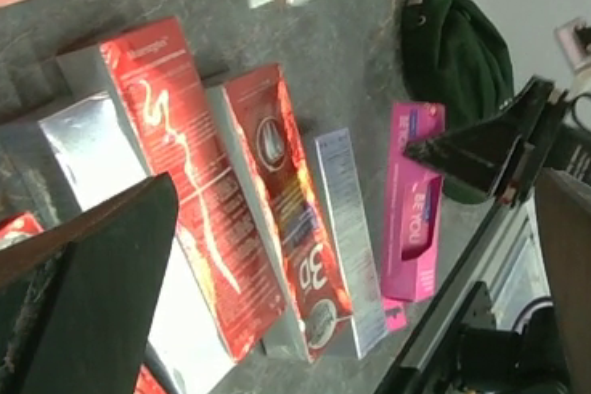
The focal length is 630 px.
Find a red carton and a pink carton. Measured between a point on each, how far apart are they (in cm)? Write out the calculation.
Red carton: at (146, 66), depth ≈ 32.9 cm
Pink carton: at (413, 187), depth ≈ 52.1 cm
Offset across the image ≈ 17.9 cm
Depth offset = 52.1 − 32.9 = 19.2 cm
Total distance = √(offset across the image² + depth offset²) = √(17.9² + 19.2²) = 26.2 cm
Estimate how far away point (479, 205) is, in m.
0.79
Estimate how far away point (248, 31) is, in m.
0.46
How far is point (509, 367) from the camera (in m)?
0.62
